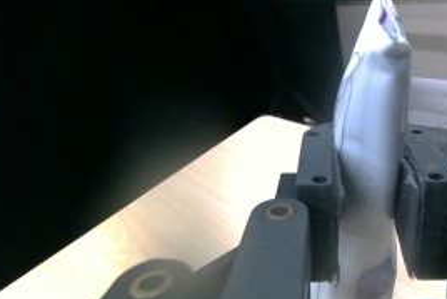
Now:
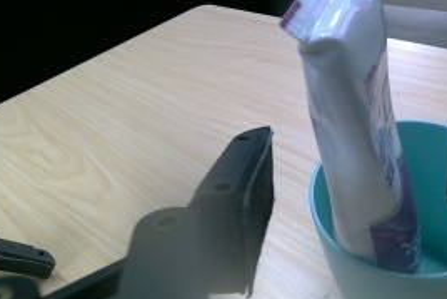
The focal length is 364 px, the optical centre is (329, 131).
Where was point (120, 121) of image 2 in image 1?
[200, 240]
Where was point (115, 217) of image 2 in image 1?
out of view
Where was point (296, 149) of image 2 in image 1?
hidden
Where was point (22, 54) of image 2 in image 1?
[110, 144]
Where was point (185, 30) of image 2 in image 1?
[249, 143]
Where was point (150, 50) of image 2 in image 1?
[221, 165]
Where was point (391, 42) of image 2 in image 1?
hidden
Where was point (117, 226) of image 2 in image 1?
out of view
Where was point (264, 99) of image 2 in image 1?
hidden
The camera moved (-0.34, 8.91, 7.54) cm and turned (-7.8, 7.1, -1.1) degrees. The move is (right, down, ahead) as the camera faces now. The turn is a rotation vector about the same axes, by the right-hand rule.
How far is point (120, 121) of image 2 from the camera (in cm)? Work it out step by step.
Same point in image 1: (200, 240)
Lens distortion: small
With the camera's turn undone = (200, 240) rotated by (7.8, -7.1, 1.1) degrees = (150, 189)
Parallax in y = 189 - 121 = 68 px
Pixels from centre = 189 - 131 = 58 px
Depth = (focal length * move down - pixels from centre * move ahead) / parallax = (364 * 8.91 - 58 * 7.54) / 68 = (3243.24 - 437.32) / 68 = 2805.92 / 68 = 41.3 cm
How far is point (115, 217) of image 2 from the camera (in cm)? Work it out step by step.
Same point in image 1: out of view, so can't triangulate
Depth: about 29.4 cm
